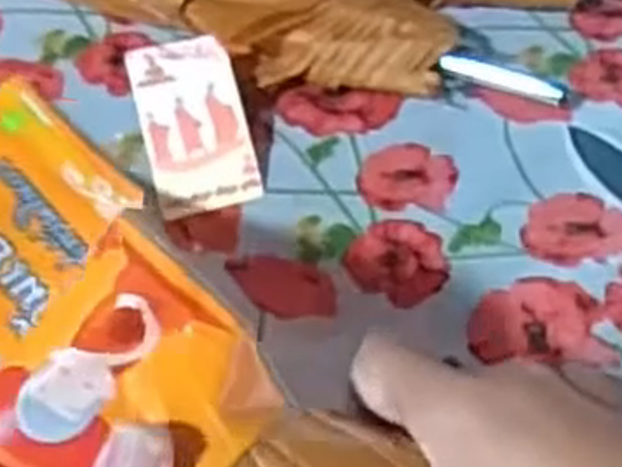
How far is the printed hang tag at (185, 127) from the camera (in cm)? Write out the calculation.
Endpoints: (174, 40), (214, 211)
Actual size: about 7.1 cm
Size in the image = sqrt((214 - 174)^2 + (211 - 40)^2) = 176 px
Focal length: about 1180 px
Distance from the camera = focal length * actual size / size in the image = 1180 * 7.1 / 176 = 47.6 cm
